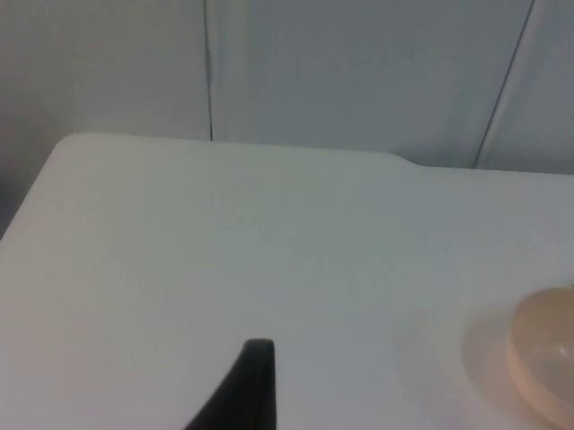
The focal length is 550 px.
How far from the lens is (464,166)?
831 millimetres

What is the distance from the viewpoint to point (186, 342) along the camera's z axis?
0.545m

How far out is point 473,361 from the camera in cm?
55.7

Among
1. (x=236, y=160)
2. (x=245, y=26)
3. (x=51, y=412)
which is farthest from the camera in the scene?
(x=236, y=160)

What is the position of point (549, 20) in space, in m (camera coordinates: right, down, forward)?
(0.312, -0.247, 0.669)

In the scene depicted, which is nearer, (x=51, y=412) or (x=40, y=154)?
(x=51, y=412)

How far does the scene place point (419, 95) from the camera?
29.36 inches

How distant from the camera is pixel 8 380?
0.500m

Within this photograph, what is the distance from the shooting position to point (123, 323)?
0.555m

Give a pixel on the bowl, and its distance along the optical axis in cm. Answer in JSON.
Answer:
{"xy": [546, 359], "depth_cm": 56.5}

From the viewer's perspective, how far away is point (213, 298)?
23.16 inches

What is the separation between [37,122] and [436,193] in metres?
0.561

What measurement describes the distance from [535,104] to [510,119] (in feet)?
0.119

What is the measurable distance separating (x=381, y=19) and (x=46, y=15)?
0.402 metres

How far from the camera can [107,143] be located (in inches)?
30.69

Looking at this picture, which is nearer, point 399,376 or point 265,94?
point 399,376

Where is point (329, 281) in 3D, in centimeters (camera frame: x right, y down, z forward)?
(4.4, 6.4, 62.1)

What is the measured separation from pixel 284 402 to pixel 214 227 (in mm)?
244
